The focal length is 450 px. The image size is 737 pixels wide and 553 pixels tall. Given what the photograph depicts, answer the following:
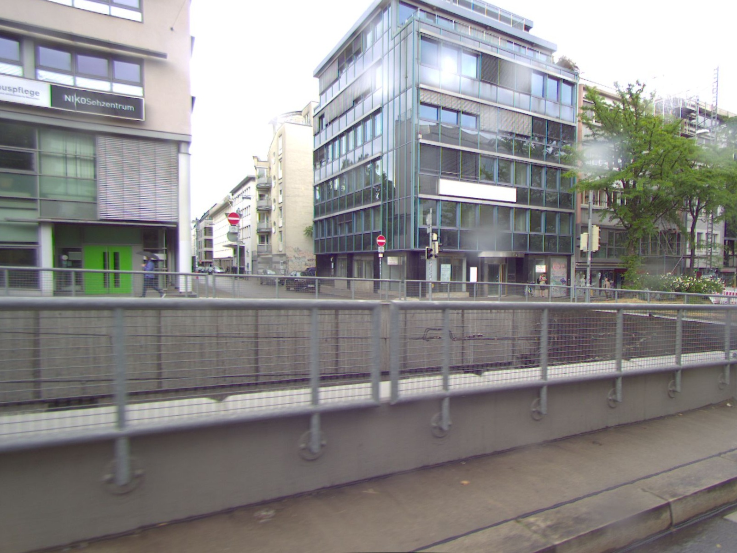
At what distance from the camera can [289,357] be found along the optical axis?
10999 mm

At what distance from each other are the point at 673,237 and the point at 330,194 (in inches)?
1153

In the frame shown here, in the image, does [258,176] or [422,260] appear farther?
[258,176]

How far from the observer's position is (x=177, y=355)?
9889 mm

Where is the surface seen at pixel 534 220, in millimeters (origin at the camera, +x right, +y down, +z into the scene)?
(13815, -4463, 36848)

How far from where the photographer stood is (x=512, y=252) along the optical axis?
31853 millimetres

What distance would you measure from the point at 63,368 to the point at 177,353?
194cm

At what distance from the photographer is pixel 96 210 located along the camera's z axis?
19823 millimetres

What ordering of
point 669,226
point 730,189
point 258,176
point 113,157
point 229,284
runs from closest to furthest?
point 229,284 < point 113,157 < point 730,189 < point 669,226 < point 258,176

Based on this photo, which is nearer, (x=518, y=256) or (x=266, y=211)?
(x=518, y=256)

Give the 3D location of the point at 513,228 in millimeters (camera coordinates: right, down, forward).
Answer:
(9980, -3155, 30506)

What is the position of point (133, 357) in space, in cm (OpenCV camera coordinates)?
(-473, 158, 954)

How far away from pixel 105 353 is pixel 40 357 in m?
1.01

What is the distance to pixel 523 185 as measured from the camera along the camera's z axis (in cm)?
3071

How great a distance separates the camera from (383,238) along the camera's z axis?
85.2 feet

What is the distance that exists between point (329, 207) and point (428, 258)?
17.5 metres

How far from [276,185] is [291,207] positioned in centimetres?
426

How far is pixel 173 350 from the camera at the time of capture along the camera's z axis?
984 centimetres

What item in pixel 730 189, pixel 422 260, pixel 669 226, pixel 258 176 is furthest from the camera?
pixel 258 176

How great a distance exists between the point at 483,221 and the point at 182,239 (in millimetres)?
23325

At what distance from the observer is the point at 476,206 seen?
28.9 metres

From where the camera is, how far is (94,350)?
9.27 m

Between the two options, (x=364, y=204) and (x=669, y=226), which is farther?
(x=669, y=226)
